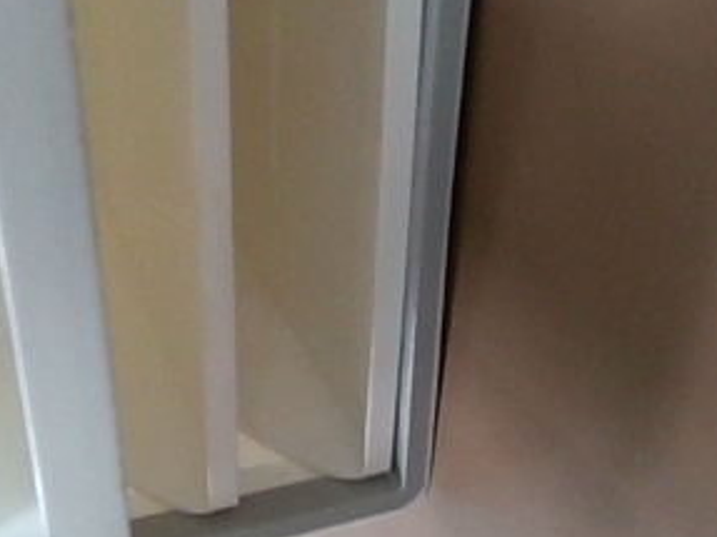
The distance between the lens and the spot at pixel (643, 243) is 0.258 metres.
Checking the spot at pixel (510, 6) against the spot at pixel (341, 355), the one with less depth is the spot at pixel (510, 6).
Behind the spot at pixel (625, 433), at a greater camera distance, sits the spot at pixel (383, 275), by 0.092 metres.
